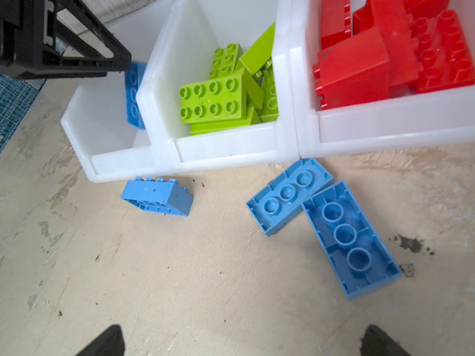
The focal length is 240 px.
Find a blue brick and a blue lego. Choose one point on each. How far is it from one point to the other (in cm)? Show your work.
Blue brick: at (162, 196), depth ~ 21.6 cm
Blue lego: at (363, 262), depth ~ 14.3 cm
Gap in the image plane ~ 14.8 cm
Depth gap = 21.6 - 14.3 = 7.3 cm
Total distance = sqrt(gap in the image plane**2 + depth gap**2) = sqrt(14.8**2 + 7.3**2) = 16.5 cm
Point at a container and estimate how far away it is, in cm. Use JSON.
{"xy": [208, 22], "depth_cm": 26.7}
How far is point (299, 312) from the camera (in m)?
0.165
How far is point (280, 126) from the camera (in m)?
0.172
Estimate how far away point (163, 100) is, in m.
0.205
